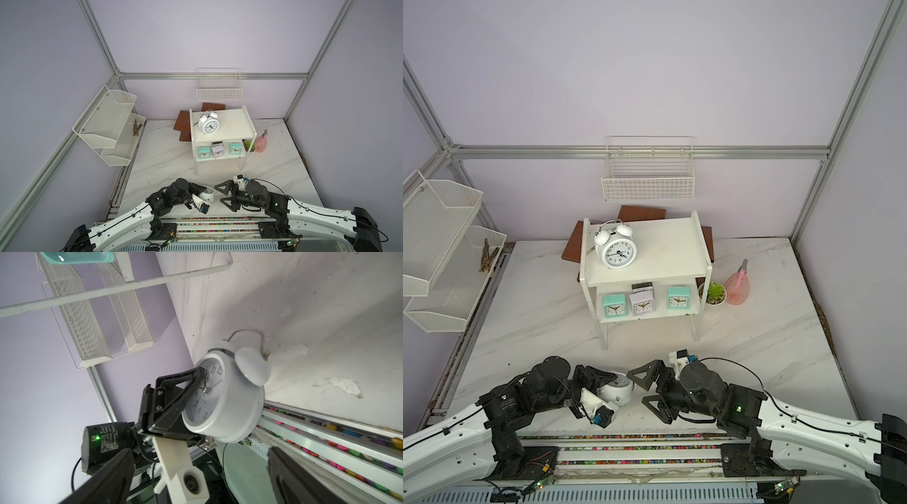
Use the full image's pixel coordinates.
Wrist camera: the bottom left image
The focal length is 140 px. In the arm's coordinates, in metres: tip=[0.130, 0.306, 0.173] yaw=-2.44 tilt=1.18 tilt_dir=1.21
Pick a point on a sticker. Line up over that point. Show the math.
Sticker: pixel (109, 435)
Where the gripper would land: (352, 370)
Error right in the picture ≈ -0.088 m
Error up in the picture ≈ -0.100 m
Picture right, in the arm's axes = (cos(yaw), sin(yaw)) = (cos(-2.44), sin(-2.44)) = (-0.764, -0.645)
Picture up, in the arm's axes = (-sin(yaw), cos(yaw)) = (0.645, -0.764)
Move = error right × picture right + error up × picture up = -0.088 × (-0.764, -0.645) + (-0.100) × (0.645, -0.764) = (0.003, 0.133) m
New position = tip + move = (0.130, 0.306) + (0.003, 0.133) = (0.133, 0.439) m
Length of the move = √(0.003² + 0.133²) = 0.133 m
Lined up before moving (within 0.02 m)? 0.133 ≥ 0.02, so no
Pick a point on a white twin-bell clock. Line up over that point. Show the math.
White twin-bell clock: pixel (231, 418)
Where the gripper would land: (352, 370)
Error right in the picture ≈ -0.014 m
Error up in the picture ≈ -0.010 m
Picture right, in the arm's axes = (cos(yaw), sin(yaw)) = (cos(-2.44), sin(-2.44)) = (-0.764, -0.645)
Picture up, in the arm's axes = (-sin(yaw), cos(yaw)) = (0.645, -0.764)
Move = error right × picture right + error up × picture up = -0.014 × (-0.764, -0.645) + (-0.010) × (0.645, -0.764) = (0.004, 0.017) m
New position = tip + move = (0.130, 0.306) + (0.004, 0.017) = (0.134, 0.323) m
Length of the move = √(0.004² + 0.017²) = 0.017 m
Lined up before moving (within 0.02 m)? 0.017 < 0.02, so yes
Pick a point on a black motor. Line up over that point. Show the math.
Black motor: pixel (91, 454)
Where the gripper would land: (352, 370)
Error right in the picture ≈ -0.071 m
Error up in the picture ≈ -0.093 m
Picture right, in the arm's axes = (cos(yaw), sin(yaw)) = (cos(-2.44), sin(-2.44)) = (-0.764, -0.645)
Picture up, in the arm's axes = (-sin(yaw), cos(yaw)) = (0.645, -0.764)
Move = error right × picture right + error up × picture up = -0.071 × (-0.764, -0.645) + (-0.093) × (0.645, -0.764) = (-0.006, 0.117) m
New position = tip + move = (0.130, 0.306) + (-0.006, 0.117) = (0.124, 0.423) m
Length of the move = √((-0.006)² + 0.117²) = 0.117 m
Lined up before moving (within 0.02 m)? 0.117 ≥ 0.02, so no
